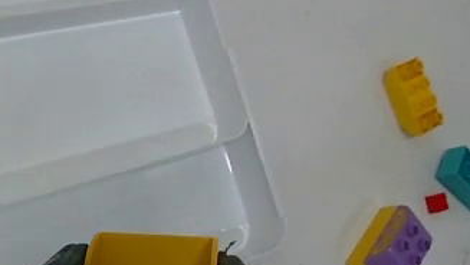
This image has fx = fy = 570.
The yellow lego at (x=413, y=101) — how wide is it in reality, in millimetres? 38mm or so.
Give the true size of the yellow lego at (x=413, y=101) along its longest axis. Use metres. That's around 0.06m.
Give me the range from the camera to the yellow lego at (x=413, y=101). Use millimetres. Depth: 478mm.
